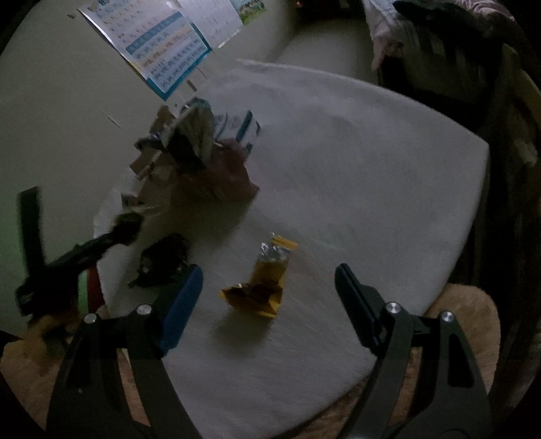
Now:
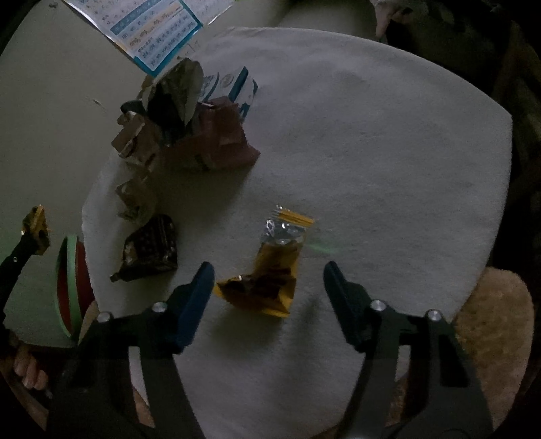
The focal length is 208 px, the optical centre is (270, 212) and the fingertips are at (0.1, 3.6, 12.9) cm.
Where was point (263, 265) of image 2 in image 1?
[258, 276]
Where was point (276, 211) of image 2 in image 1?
[270, 236]
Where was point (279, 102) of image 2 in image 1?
[278, 142]
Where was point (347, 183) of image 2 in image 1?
[329, 216]
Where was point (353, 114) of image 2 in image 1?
[340, 156]
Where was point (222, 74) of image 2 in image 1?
[230, 115]
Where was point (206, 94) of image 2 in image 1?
[216, 133]
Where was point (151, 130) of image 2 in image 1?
[168, 159]
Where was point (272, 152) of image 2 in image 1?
[269, 188]
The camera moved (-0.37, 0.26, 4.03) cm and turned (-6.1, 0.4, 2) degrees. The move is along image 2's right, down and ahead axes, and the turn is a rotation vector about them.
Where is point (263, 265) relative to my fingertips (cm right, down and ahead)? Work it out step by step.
Match in image 1: (258, 276)
Lens distortion: too large to triangulate
Estimated depth ≈ 11.7 cm
Right of the camera = (x - centre x) × depth / focal length = (263 - 270) × 11.7 / 208 = -0.4 cm
Down from the camera = (y - centre y) × depth / focal length = (265 - 212) × 11.7 / 208 = 3.0 cm
Offset = (right, down, depth) - fingertips = (-0.4, 3.0, 11.7) - (0.1, 3.6, 12.9) = (-0.5, -0.6, -1.2) cm
Between the fingers? yes
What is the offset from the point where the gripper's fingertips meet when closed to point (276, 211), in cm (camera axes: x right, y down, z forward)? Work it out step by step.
Match in image 1: (270, 236)
Lens distortion: small
Corrected for the turn = (270, 236) rotated by (6.1, -0.4, -2) degrees = (269, 214)
Shift in x = 269 - 276 = -7 px, too small to triangulate
Estimated depth ≈ 14.6 cm
Right of the camera = (x - centre x) × depth / focal length = (276 - 270) × 14.6 / 208 = 0.4 cm
Down from the camera = (y - centre y) × depth / focal length = (211 - 212) × 14.6 / 208 = -0.1 cm
Offset = (right, down, depth) - fingertips = (0.4, -0.1, 14.6) - (0.1, 3.6, 12.9) = (0.3, -3.7, 1.7) cm
Between the fingers? no
